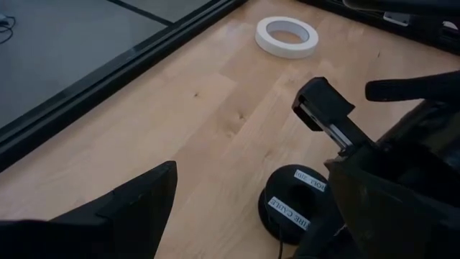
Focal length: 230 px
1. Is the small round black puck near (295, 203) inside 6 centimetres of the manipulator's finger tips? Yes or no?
No.
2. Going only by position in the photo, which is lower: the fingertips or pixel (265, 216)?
Pixel (265, 216).
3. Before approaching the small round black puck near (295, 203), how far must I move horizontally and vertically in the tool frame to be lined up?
Right: 4.5 centimetres, down: 7.3 centimetres.
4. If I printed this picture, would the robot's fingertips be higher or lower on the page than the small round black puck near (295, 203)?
Higher.
